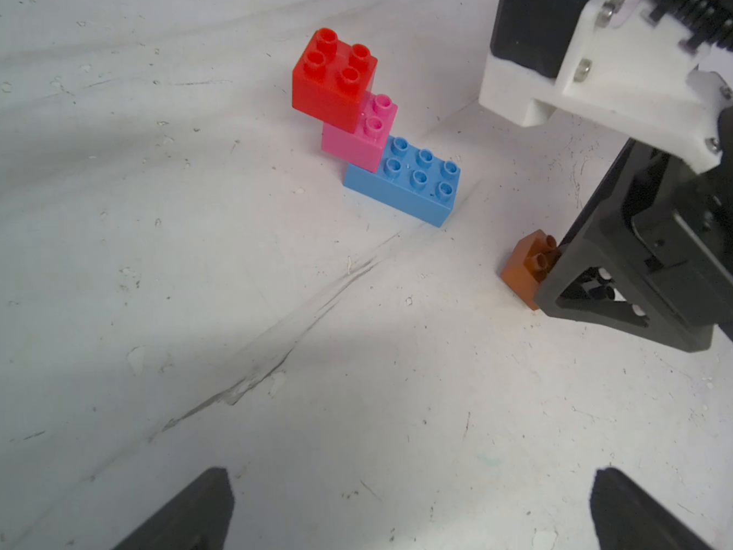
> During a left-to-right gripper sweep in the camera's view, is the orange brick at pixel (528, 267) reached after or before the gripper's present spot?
after
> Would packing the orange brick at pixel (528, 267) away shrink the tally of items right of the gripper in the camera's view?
yes
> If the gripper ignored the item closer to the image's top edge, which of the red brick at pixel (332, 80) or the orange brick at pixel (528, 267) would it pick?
the orange brick
